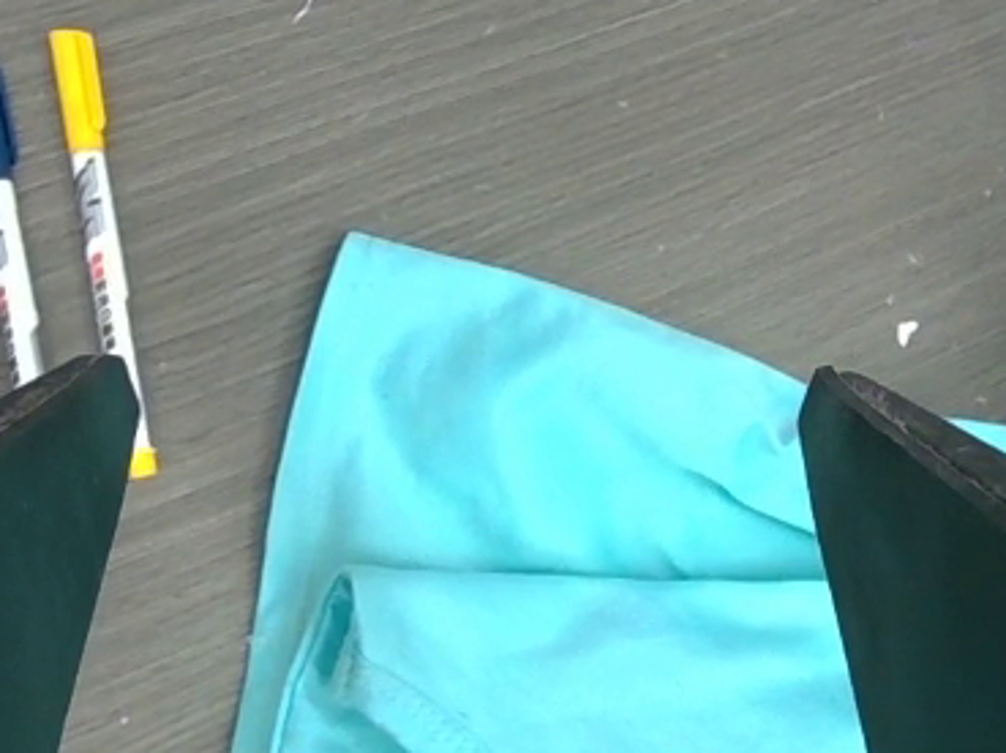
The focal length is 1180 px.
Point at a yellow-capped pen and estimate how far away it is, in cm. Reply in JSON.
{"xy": [74, 42], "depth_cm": 36.4}
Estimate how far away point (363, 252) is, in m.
0.370
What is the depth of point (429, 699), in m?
0.319
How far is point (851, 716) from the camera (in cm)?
34.7
